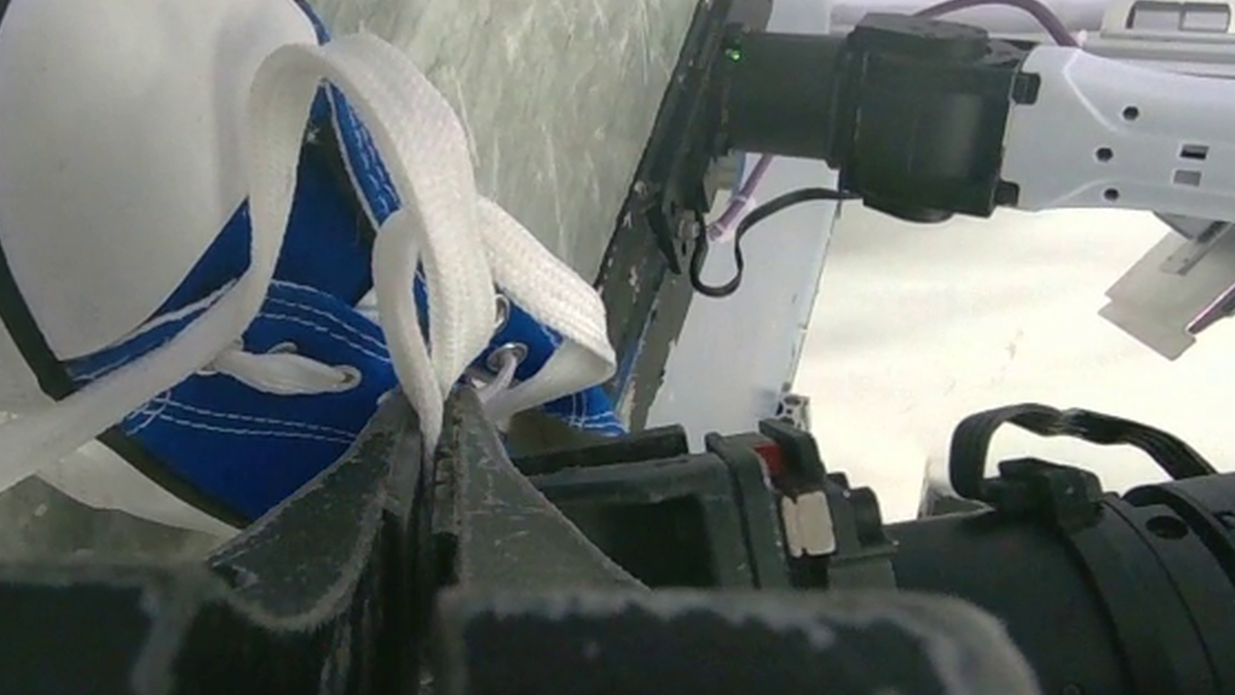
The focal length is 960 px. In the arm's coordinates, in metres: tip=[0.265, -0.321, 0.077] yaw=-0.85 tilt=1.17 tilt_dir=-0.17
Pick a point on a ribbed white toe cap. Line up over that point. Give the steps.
Ribbed white toe cap: at (96, 105)
Going straight down, the gripper lands at: (261, 357)
Gap right in the image ~ -0.033 m
Gap up in the image ~ 0.045 m
Image right, in the arm's axes = (cos(yaw), sin(yaw)) = (cos(-0.85), sin(-0.85)) = (0.660, -0.751)
Image up, in the arm's axes = (-sin(yaw), cos(yaw)) = (0.751, 0.660)
Move = gap right * image right + gap up * image up = -0.033 * (0.660, -0.751) + 0.045 * (0.751, 0.660) = (0.012, 0.054) m
Target = tip + move = (0.265, -0.321) + (0.012, 0.054) = (0.277, -0.267) m
Distance to move = sqrt(0.012**2 + 0.054**2) = 0.055 m
Lined up to begin with (within 0.02 m)? 0.055 >= 0.02, so no
